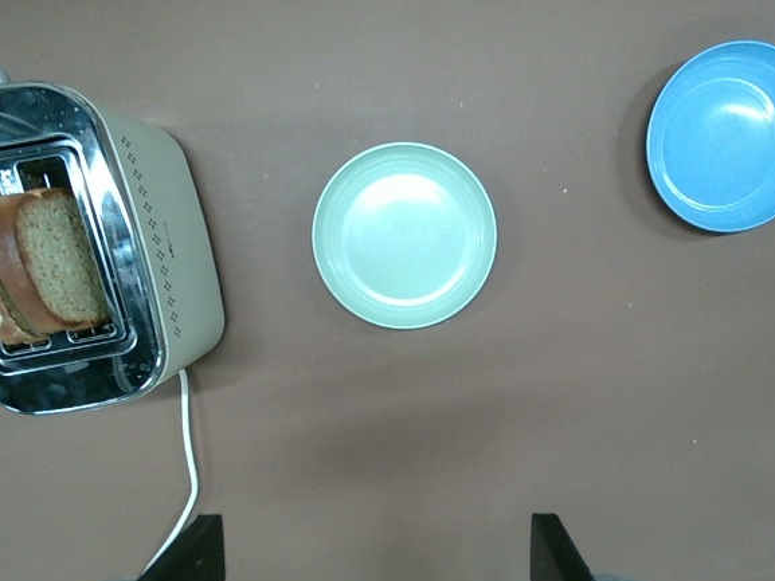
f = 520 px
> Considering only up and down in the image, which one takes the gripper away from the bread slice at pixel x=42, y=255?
down
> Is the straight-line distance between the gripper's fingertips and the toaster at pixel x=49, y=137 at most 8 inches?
no
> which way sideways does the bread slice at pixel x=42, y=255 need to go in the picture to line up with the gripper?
right
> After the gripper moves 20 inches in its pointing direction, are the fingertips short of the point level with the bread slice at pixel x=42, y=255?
no
